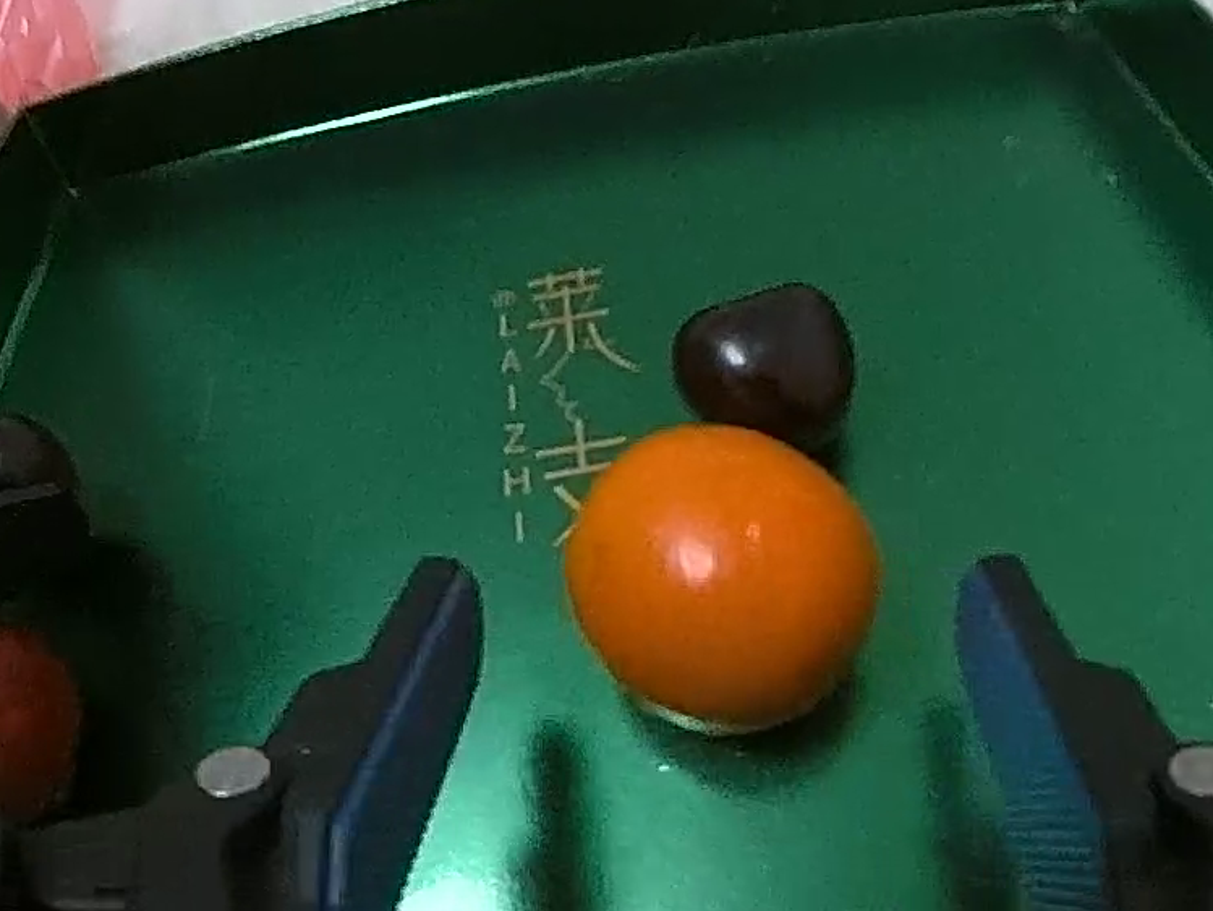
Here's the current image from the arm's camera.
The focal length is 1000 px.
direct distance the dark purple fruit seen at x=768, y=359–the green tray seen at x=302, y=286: 113 millimeters
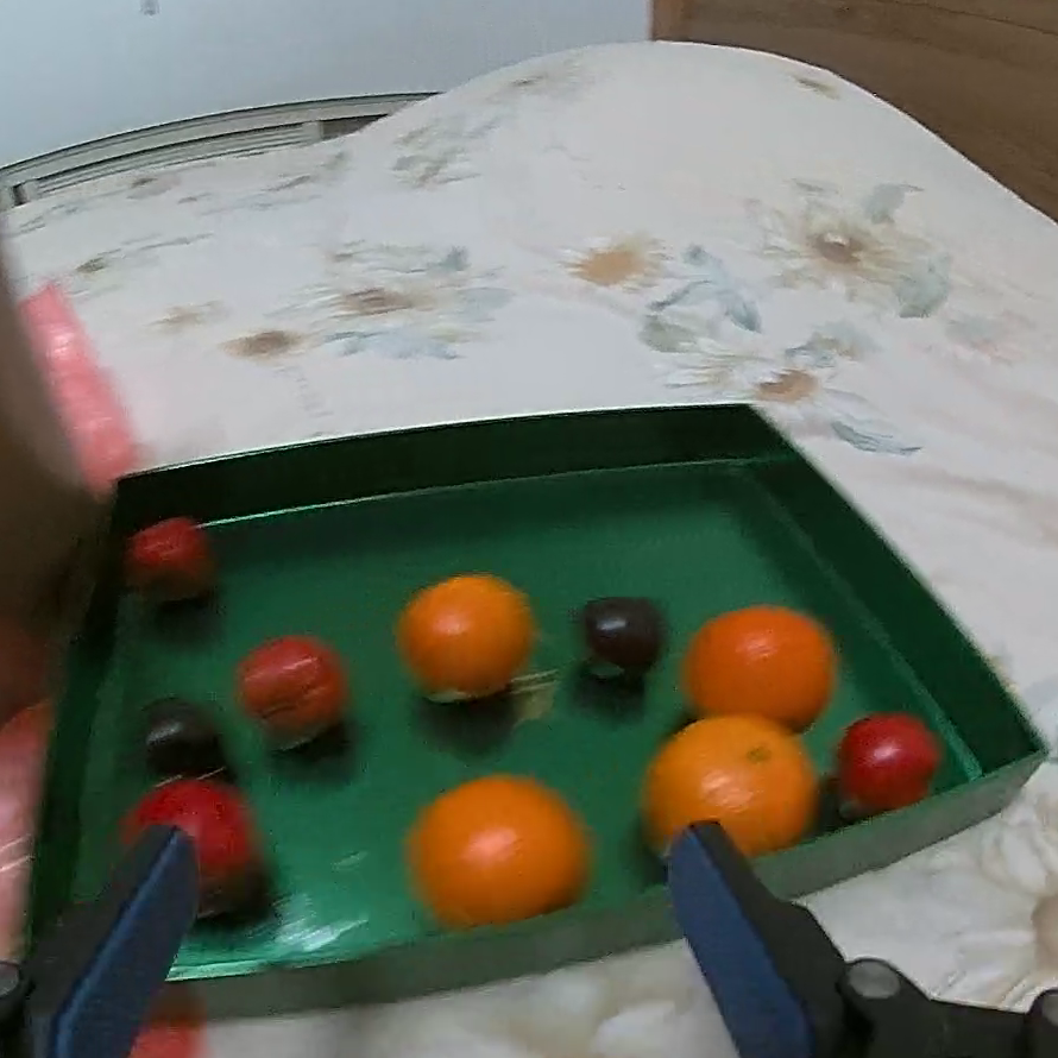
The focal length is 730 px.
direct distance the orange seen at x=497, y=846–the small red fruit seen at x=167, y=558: 167 millimeters
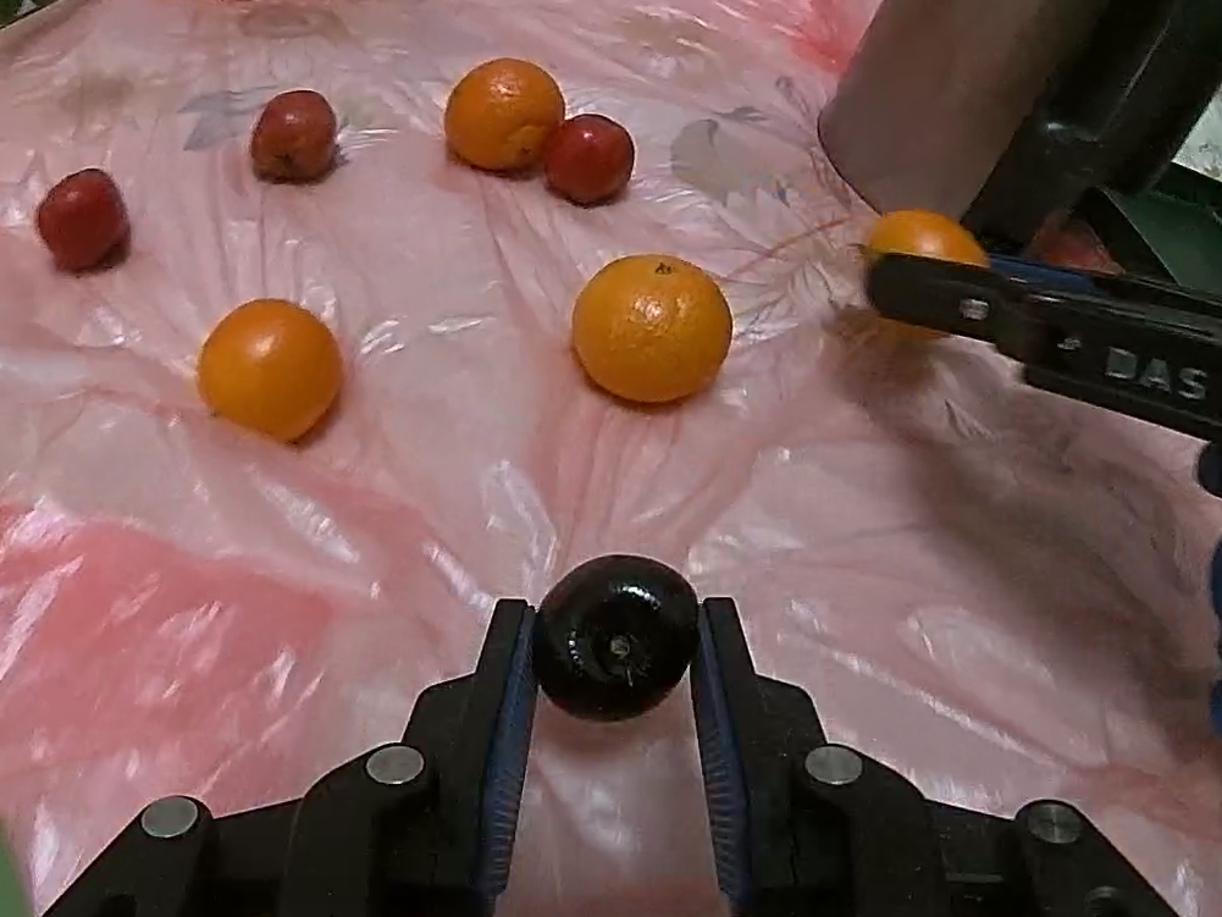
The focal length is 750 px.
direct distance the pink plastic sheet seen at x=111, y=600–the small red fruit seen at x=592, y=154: 209 millimeters
